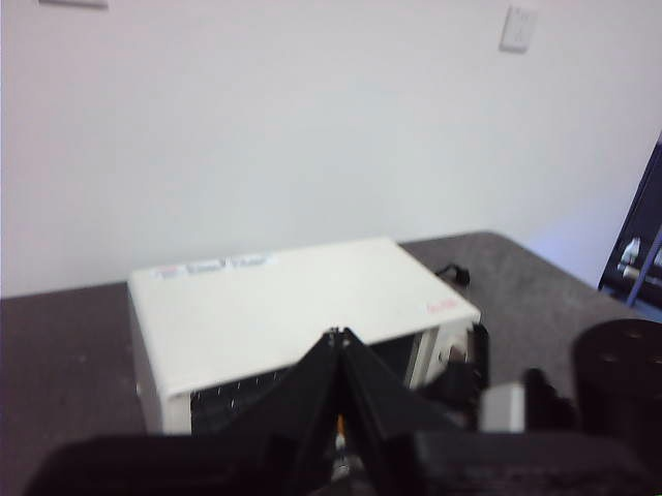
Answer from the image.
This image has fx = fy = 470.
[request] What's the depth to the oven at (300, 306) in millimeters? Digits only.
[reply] 520
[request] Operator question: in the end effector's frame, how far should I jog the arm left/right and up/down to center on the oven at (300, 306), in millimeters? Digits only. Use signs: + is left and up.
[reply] [44, -171]
